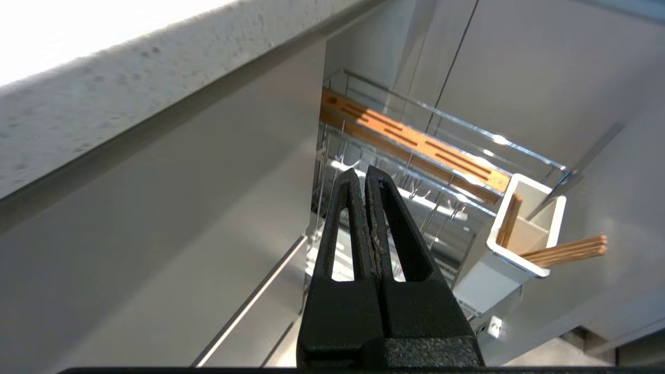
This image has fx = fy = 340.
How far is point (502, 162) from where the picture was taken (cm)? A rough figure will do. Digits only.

70

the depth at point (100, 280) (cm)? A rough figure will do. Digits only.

22

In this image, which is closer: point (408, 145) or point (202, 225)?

point (202, 225)

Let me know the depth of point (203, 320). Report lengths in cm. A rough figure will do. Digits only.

39

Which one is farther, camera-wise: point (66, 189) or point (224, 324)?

point (224, 324)

